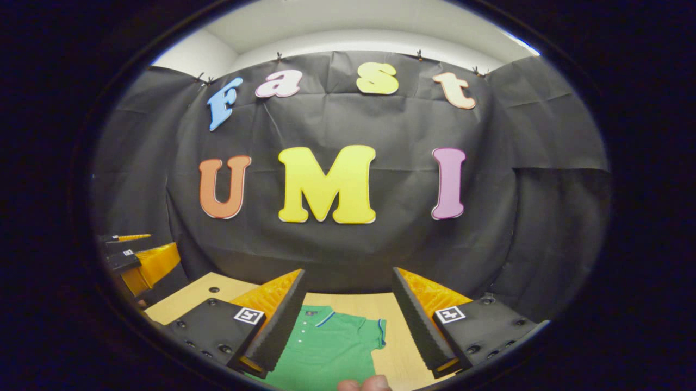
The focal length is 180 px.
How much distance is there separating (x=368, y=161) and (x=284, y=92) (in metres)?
0.547

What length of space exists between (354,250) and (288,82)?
0.905 metres

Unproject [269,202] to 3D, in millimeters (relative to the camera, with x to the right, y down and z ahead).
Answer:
(-298, 10, 608)

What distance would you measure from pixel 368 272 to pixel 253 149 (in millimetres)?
719

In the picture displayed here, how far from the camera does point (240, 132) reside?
60.0cm

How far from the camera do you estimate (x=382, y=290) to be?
2.057 feet

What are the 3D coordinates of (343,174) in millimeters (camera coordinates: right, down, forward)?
(-19, -102, 603)

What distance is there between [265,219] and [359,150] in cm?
45.4

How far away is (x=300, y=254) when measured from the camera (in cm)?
60.6

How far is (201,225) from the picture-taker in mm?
593

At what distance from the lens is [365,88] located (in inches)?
24.63

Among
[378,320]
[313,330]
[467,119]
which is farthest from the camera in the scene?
[467,119]

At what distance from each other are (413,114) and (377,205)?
45.8 centimetres

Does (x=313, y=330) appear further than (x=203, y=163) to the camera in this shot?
No

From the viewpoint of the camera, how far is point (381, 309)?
497 mm

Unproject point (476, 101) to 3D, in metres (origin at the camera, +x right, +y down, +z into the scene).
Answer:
(0.661, -0.582, 0.575)

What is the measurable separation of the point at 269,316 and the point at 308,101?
78.7 centimetres

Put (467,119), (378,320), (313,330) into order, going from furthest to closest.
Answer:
(467,119)
(378,320)
(313,330)

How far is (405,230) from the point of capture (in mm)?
594

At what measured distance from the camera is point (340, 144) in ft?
2.005

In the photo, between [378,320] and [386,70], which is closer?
[378,320]

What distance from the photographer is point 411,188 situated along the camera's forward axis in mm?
589

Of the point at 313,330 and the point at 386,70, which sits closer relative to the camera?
the point at 313,330
